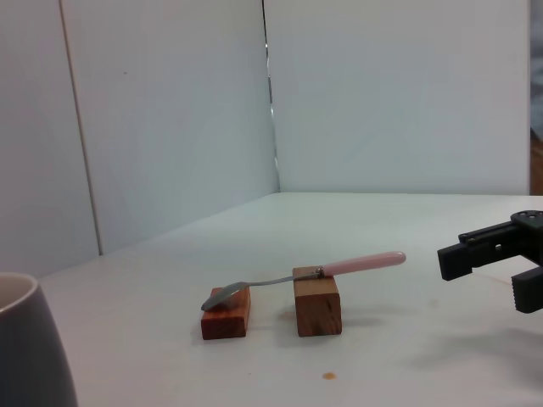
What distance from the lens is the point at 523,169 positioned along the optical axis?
705 millimetres

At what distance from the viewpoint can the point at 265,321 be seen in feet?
1.243

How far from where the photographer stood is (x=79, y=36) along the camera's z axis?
572 mm

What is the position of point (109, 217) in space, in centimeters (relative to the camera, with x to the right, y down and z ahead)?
(-18.8, 1.4, 62.1)

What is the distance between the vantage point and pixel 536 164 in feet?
2.313

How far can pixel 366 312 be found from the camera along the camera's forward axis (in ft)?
1.235

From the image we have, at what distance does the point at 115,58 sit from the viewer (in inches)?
24.15

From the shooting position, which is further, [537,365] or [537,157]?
[537,157]

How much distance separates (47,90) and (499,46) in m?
0.558

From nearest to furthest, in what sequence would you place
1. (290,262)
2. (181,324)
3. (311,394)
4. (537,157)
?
(311,394) → (181,324) → (290,262) → (537,157)

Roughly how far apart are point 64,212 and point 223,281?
21.3 centimetres

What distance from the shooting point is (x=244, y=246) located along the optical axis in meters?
0.595

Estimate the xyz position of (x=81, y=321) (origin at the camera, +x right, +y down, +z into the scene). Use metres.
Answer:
(-0.147, 0.093, 0.415)

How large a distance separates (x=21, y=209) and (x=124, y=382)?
0.292 metres

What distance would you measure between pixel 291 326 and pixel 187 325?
7.9 cm

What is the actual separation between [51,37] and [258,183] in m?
0.418

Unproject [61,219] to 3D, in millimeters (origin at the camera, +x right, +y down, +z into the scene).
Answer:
(-223, 15, 568)

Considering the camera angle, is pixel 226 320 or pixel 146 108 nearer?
pixel 226 320

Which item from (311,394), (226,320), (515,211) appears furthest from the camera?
(515,211)

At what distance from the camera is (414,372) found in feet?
0.951

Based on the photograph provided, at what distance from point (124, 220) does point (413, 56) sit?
1.513 feet

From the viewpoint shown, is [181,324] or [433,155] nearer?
[181,324]

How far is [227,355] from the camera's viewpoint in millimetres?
331
